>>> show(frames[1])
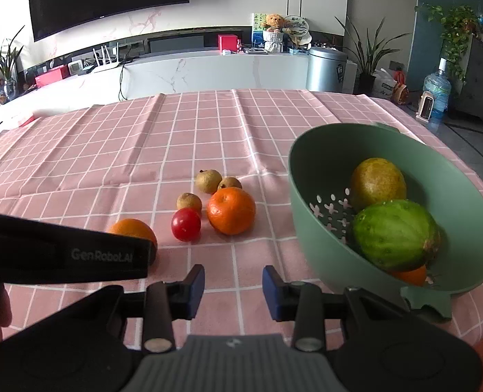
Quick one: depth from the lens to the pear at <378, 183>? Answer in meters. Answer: 0.208 metres.
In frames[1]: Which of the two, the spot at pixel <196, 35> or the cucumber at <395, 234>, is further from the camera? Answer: The spot at pixel <196, 35>.
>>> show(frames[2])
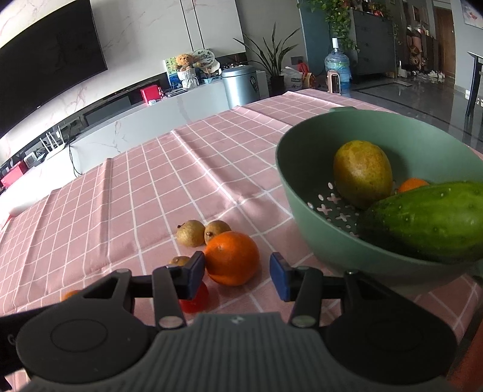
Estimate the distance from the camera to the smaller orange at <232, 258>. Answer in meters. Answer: 0.154 metres.
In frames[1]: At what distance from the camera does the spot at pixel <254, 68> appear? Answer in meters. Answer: 1.554 metres.
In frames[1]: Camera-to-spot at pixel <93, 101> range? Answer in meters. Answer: 1.484 metres.
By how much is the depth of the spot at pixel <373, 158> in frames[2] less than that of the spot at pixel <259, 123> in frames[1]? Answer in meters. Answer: 0.248 metres.
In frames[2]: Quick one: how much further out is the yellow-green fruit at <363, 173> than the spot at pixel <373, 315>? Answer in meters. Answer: 0.118 metres.
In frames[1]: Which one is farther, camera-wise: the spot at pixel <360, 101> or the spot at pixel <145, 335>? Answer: The spot at pixel <360, 101>.
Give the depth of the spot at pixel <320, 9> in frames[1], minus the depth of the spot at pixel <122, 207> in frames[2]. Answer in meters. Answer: 1.216 metres.
